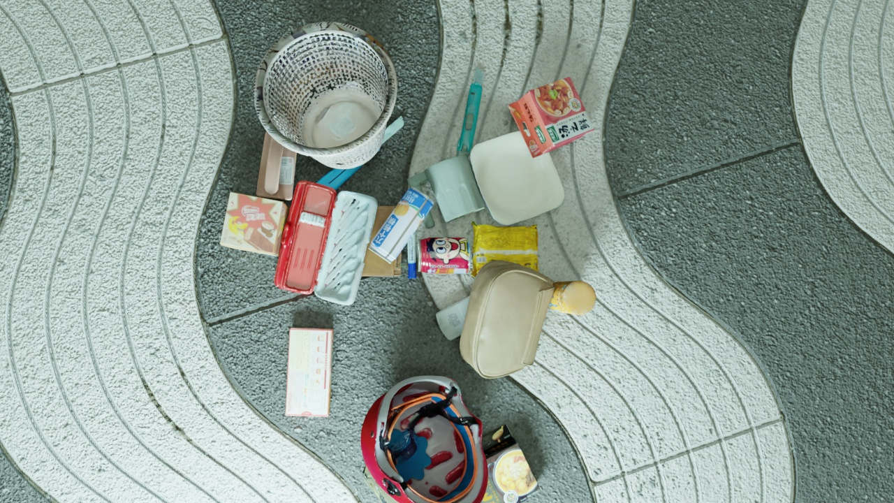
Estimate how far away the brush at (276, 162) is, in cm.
114.9
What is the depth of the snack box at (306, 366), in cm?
115.5
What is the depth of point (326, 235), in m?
1.126
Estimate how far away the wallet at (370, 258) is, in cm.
117.4
